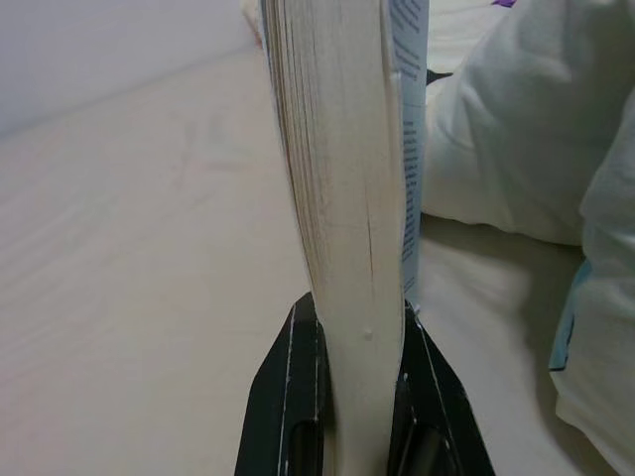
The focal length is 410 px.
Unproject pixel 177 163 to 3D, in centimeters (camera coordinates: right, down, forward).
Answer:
(-17.8, -9.1, 49.9)

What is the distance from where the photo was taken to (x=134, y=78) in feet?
2.693

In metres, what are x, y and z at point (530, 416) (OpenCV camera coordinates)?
(0.086, 0.074, 0.164)

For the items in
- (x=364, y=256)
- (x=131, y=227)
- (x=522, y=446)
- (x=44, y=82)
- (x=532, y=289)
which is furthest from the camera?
(x=44, y=82)

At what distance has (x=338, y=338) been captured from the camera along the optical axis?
2.90 inches

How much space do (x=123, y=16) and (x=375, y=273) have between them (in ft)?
3.019

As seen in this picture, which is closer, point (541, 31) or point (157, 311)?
point (541, 31)

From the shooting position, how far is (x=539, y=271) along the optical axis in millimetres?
216

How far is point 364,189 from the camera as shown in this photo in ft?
0.227

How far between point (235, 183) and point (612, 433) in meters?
0.353

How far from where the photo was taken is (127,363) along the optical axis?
0.821ft

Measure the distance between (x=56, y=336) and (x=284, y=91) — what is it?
30.2 centimetres

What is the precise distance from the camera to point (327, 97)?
70 mm

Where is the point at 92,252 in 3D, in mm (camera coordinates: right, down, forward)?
(-214, 15, 377)

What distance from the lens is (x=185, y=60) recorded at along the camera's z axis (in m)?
0.820

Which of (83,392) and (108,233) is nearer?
(83,392)

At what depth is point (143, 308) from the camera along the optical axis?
288mm

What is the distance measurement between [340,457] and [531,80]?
16.5 cm

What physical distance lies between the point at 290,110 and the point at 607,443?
0.482 ft

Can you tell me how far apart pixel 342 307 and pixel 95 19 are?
0.937 meters

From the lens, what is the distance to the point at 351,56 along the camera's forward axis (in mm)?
67

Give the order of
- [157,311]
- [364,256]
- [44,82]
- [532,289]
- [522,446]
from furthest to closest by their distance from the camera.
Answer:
1. [44,82]
2. [157,311]
3. [532,289]
4. [522,446]
5. [364,256]

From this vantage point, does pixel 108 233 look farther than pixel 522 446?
Yes
